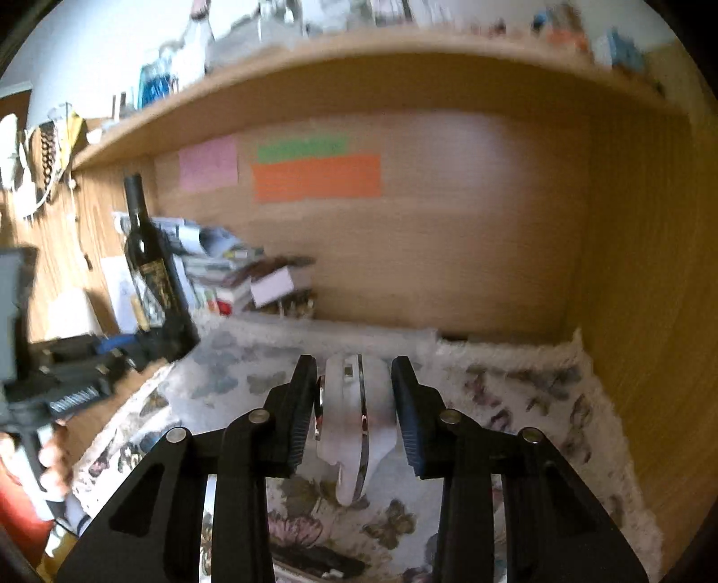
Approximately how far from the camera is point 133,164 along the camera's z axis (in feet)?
1.196

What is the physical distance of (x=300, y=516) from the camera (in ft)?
0.566

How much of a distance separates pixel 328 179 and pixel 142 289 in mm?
307

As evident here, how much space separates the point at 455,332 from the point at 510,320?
93mm

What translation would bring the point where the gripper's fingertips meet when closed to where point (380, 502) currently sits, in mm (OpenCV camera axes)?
(22, 135, 55)

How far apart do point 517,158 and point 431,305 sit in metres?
0.257

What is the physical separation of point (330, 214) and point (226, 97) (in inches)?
9.21

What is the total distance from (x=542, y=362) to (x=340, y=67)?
1.324ft

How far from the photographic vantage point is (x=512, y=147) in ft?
0.936

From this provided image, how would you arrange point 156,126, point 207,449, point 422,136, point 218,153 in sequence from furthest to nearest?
point 218,153
point 422,136
point 156,126
point 207,449

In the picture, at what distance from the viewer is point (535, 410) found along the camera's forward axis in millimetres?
249

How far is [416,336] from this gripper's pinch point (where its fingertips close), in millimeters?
180

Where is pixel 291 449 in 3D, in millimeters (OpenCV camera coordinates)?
(-17, 42, 66)

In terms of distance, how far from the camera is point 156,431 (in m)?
0.232

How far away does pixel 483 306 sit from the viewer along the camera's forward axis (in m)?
0.396

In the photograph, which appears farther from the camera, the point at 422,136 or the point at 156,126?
the point at 422,136

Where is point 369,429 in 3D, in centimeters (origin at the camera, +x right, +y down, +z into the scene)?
(0.6, 4.4, 8.6)

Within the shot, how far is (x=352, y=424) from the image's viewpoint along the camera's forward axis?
8.6cm

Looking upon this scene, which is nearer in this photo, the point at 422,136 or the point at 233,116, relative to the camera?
the point at 233,116

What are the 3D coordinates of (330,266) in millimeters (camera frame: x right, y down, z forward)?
(-35, -48, 433)

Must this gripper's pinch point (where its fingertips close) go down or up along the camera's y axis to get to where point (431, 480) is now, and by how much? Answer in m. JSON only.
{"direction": "down", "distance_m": 0.126}

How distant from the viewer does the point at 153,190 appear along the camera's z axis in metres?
0.438

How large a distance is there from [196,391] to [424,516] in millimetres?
295

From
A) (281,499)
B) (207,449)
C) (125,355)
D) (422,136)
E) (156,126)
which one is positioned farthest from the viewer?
(422,136)

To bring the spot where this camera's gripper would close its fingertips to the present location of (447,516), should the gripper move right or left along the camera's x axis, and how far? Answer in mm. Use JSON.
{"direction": "right", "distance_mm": 19}

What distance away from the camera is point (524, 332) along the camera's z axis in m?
0.392
